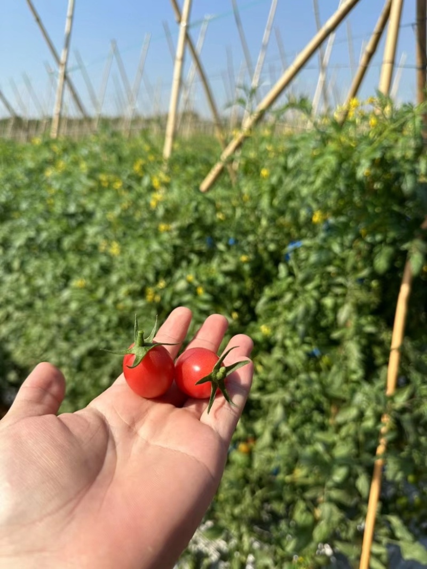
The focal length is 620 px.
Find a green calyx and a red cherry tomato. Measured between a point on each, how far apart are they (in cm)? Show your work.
Green calyx: pixel (141, 344), depth ≈ 29.3 cm
Red cherry tomato: pixel (150, 373), depth ≈ 29.4 cm
Difference across the image ≈ 1.4 cm
Depth difference = 29.4 − 29.3 = 0.1 cm
Distance = √(difference across the image² + depth difference²) = √(1.4² + 0.1²) = 1.4 cm
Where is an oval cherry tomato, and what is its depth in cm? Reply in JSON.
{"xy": [195, 371], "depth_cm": 30.0}
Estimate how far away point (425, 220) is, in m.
0.342
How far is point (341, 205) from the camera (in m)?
0.374
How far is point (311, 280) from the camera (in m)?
0.388
